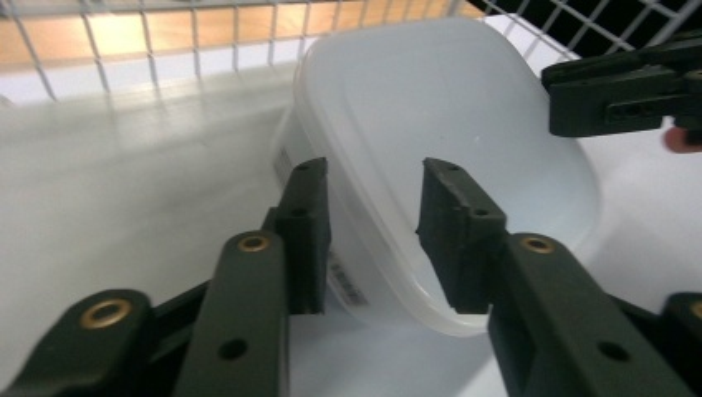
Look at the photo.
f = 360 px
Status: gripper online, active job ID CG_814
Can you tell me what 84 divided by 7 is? 84 divided by 7 is 12.
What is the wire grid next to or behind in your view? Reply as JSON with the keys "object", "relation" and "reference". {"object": "wire grid", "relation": "behind", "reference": "pale plastic container"}
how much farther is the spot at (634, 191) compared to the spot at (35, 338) 18.1 cm
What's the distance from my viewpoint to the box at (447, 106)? 15.5 cm
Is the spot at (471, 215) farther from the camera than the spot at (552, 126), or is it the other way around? the spot at (552, 126)
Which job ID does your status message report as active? The active job ID is CG_814.
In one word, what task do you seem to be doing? Grasping
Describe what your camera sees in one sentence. Dark gripper jaws are positioned over a pale, translucent plastic container with rounded corners, with a wire grid behind it and part of another dark gripper at the upper right.
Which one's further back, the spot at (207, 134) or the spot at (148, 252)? the spot at (207, 134)
